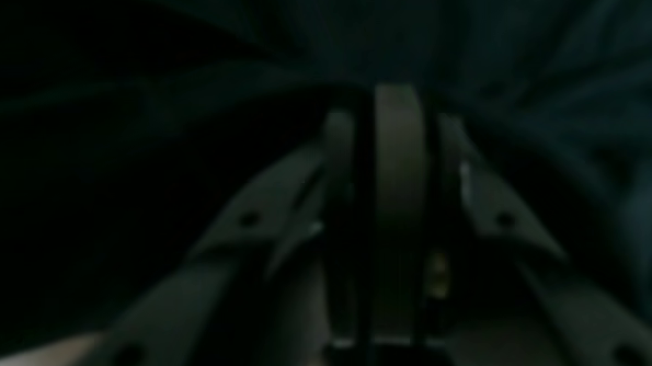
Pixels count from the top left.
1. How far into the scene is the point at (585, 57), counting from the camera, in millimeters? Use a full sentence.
The point at (585, 57) has a depth from the camera of 210 millimeters.
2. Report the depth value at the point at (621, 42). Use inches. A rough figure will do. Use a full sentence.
Along the camera's viewing axis, the point at (621, 42) is 9 inches out.
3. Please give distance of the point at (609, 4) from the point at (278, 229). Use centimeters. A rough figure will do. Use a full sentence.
The point at (278, 229) lies at a distance from the point at (609, 4) of about 19 centimeters.
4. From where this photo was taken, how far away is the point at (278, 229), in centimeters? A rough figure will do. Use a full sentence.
The point at (278, 229) appears at a camera distance of 8 centimeters.
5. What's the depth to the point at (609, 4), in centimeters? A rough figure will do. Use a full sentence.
From where the picture was taken, the point at (609, 4) is about 21 centimeters away.
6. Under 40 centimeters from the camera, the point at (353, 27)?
yep
